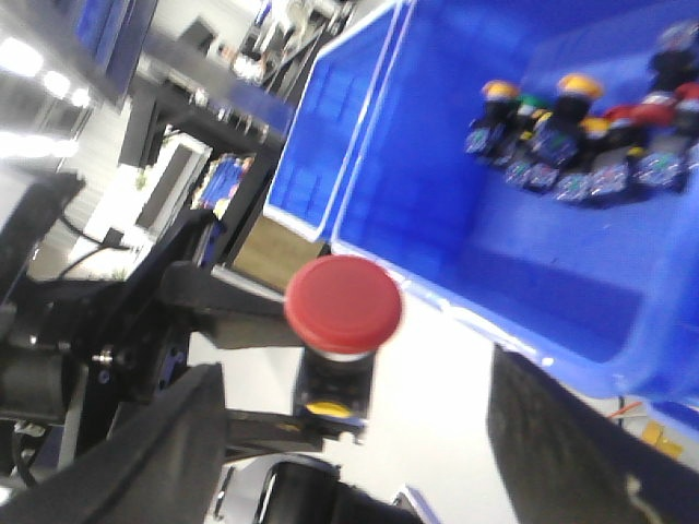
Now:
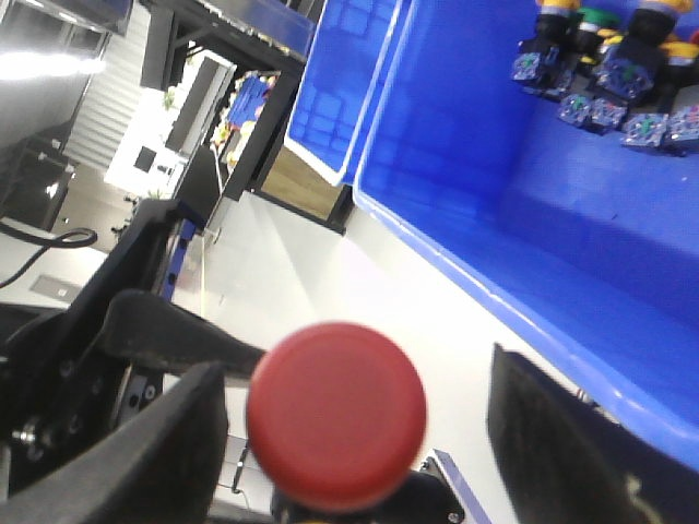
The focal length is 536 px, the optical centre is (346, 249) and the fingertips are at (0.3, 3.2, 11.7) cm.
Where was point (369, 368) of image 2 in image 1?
[366, 277]
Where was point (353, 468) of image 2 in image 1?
[356, 328]
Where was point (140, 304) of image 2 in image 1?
[188, 270]
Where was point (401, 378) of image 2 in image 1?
[387, 285]
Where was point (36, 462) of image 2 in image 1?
[104, 384]
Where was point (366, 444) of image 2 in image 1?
[364, 315]
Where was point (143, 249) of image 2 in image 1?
[182, 241]
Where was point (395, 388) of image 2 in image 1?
[383, 290]
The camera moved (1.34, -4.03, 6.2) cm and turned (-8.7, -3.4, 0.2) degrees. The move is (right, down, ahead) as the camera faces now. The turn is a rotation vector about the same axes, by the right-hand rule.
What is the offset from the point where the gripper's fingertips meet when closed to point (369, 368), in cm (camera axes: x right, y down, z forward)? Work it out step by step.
In image 1: (366, 277)
Lens distortion: small
Corrected for the turn = (366, 277) rotated by (8.7, 3.4, -0.2) degrees = (398, 195)
Shift in y = 195 - 368 = -173 px
Pixels from centre = 195 - 249 = -54 px
Depth = (focal length * move down - pixels from centre * move ahead) / shift = (536 * (-4.03) - (-54) * 6.2) / (-173) = (-2160.08 - (-334.8)) / (-173) = -1825.28 / (-173) = 10.6 cm
Right of the camera = (x - centre x) * depth / focal length = (369 - 346) * 10.6 / 536 = 0.5 cm
Down from the camera = (y - centre y) * depth / focal length = (368 - 249) * 10.6 / 536 = 2.4 cm
From the fingertips = (right, down, depth) - fingertips = (0.5, 2.4, 10.6) - (0.3, 3.2, 11.7) = (0.2, -0.8, -1.1) cm
If I closed now, would that point be between the fingertips? maybe
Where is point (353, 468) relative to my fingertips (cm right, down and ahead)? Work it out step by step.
In image 1: (356, 328)
Lens distortion: small
Corrected for the turn = (356, 328) rotated by (8.7, 3.4, -0.2) degrees = (388, 246)
Shift in y = 246 - 468 = -222 px
Pixels from centre = 246 - 249 = -3 px
Depth = (focal length * move down - pixels from centre * move ahead) / shift = (536 * (-4.03) - (-3) * 6.2) / (-222) = (-2160.08 - (-18.6)) / (-222) = -2141.48 / (-222) = 9.6 cm
Right of the camera = (x - centre x) * depth / focal length = (353 - 346) * 9.6 / 536 = 0.1 cm
Down from the camera = (y - centre y) * depth / focal length = (468 - 249) * 9.6 / 536 = 3.9 cm
From the fingertips = (right, down, depth) - fingertips = (0.1, 3.9, 9.6) - (0.3, 3.2, 11.7) = (-0.2, 0.7, -2.1) cm
If I closed now, would that point be between the fingertips? yes
